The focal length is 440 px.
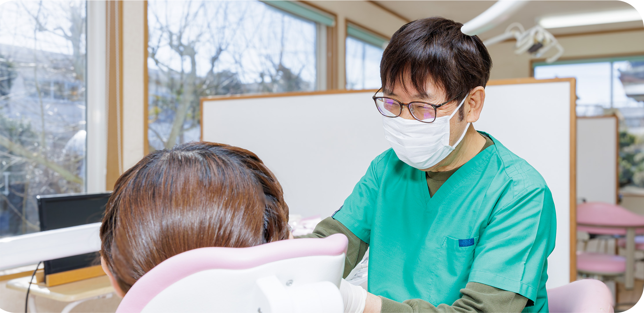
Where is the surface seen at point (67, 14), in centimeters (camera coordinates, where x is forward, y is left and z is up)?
(210, 120, 67)

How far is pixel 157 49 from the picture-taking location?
8.13 feet

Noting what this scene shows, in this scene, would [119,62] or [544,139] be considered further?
[119,62]

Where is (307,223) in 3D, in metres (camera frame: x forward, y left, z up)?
(1.63, 0.05, -0.24)

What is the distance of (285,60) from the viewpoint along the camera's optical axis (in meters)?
3.62

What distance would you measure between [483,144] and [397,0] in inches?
151

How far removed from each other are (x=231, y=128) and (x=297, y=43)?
1.77 m

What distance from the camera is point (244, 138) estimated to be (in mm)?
2174

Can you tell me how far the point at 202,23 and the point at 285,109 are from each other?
1.12 metres

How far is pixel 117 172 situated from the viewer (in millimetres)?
2182

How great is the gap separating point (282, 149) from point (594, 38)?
5062 millimetres

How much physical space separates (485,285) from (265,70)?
2.86 meters

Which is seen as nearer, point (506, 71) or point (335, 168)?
point (335, 168)

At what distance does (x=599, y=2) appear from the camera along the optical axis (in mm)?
4438

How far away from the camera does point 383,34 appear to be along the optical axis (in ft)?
15.7

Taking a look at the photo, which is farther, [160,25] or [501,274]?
[160,25]

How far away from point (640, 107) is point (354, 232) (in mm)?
5648

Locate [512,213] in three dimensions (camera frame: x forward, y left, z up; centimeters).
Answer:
(84, -36, -11)

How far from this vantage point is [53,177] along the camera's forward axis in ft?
6.76

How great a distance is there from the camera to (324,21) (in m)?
3.84

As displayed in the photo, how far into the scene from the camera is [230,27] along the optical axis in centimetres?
304

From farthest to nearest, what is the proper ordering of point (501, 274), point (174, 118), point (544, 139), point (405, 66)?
point (174, 118)
point (544, 139)
point (405, 66)
point (501, 274)

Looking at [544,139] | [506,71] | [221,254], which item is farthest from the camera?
[506,71]
